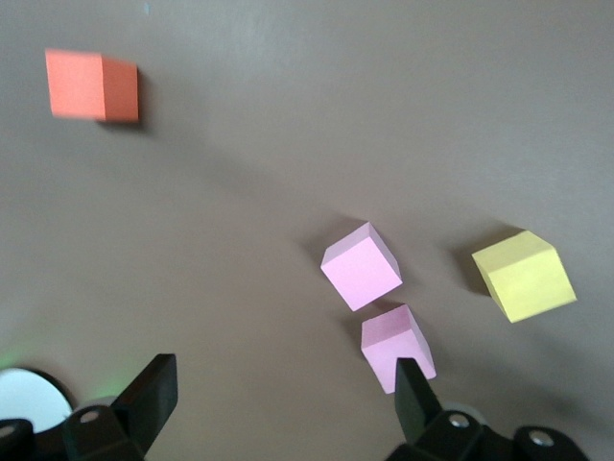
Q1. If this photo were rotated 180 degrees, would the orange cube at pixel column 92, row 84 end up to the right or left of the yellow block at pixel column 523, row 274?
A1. Right

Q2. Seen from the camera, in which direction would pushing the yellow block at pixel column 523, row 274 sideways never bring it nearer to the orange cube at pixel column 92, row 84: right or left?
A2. Right

